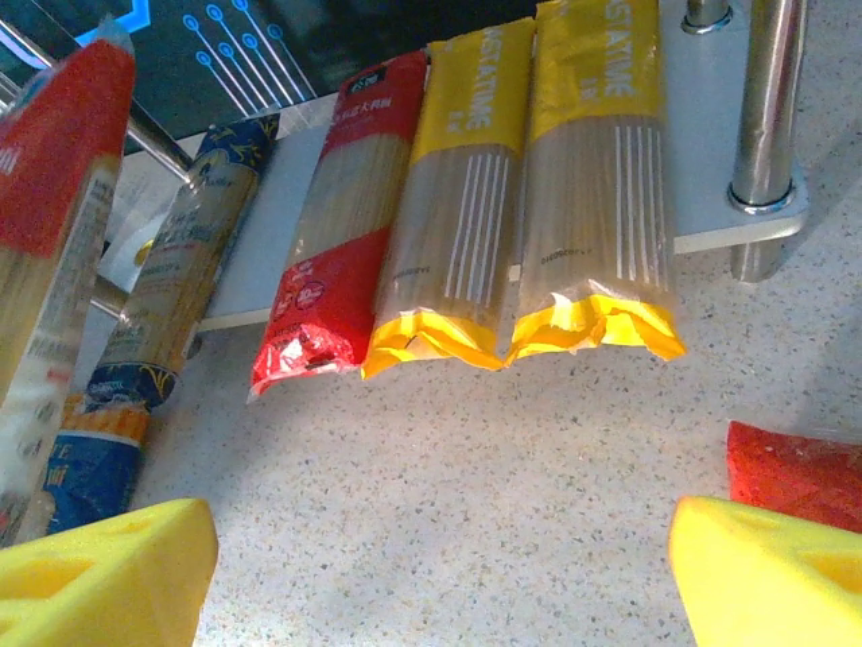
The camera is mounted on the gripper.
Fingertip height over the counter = 21.5 cm
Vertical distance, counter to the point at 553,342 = 8.4 cm
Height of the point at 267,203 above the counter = 6.4 cm
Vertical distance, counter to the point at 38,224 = 21.7 cm
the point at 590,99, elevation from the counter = 9.4 cm
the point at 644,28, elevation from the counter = 8.6 cm
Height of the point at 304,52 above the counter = 5.3 cm
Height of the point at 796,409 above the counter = 0.0 cm
